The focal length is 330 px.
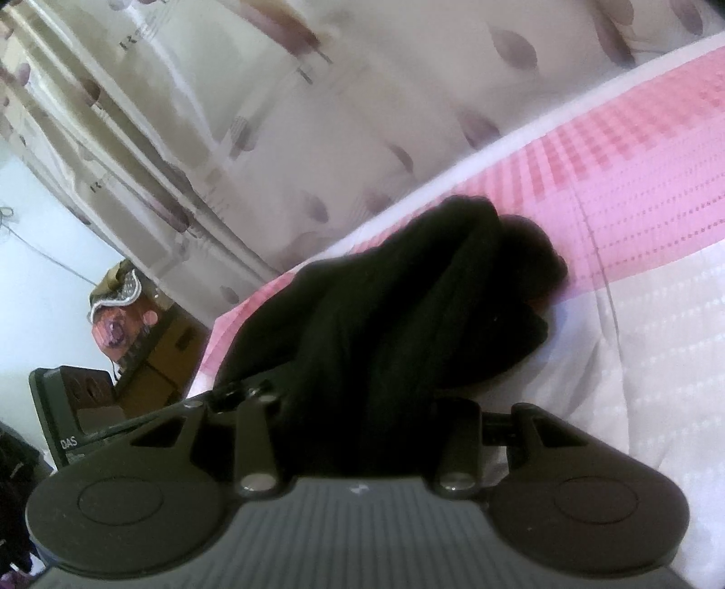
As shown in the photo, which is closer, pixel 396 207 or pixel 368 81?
pixel 368 81

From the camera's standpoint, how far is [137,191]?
72.8 cm

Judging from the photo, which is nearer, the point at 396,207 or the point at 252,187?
the point at 396,207

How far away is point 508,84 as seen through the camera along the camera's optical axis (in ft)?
1.284

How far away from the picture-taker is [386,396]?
96 millimetres

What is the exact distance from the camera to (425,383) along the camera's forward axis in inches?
3.78

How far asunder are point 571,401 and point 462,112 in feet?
1.552

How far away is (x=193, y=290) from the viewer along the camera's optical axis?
1035mm

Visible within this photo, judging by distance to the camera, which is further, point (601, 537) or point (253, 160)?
point (253, 160)

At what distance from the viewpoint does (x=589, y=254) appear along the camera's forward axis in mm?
189

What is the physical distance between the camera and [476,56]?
1.239 feet

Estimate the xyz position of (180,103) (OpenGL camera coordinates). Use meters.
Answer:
(-0.390, 0.430, -0.568)

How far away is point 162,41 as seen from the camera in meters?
0.470

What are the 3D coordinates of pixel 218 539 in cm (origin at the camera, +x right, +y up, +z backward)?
(-2.2, -3.7, -3.9)

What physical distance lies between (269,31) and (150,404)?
1.029 meters

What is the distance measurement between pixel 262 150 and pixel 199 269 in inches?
21.87

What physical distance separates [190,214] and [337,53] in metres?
0.545

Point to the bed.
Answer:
[657,363]
